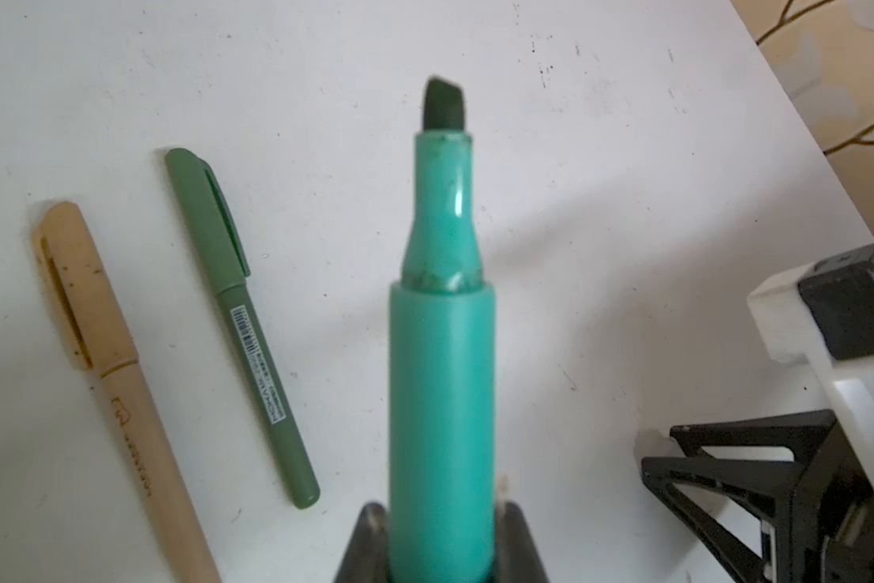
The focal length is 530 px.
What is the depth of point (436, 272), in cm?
6.2
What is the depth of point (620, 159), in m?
0.363
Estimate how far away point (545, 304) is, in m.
0.282
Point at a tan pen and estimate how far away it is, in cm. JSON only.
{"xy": [88, 311], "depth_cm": 17.4}
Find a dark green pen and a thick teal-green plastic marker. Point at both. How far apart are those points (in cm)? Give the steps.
Dark green pen: at (198, 193), depth ~ 20.6 cm
Thick teal-green plastic marker: at (440, 295), depth ~ 6.2 cm
Offset in the image plane ~ 9.7 cm
Depth offset = 20.6 - 6.2 = 14.4 cm
Distance = sqrt(offset in the image plane**2 + depth offset**2) = sqrt(9.7**2 + 14.4**2) = 17.4 cm
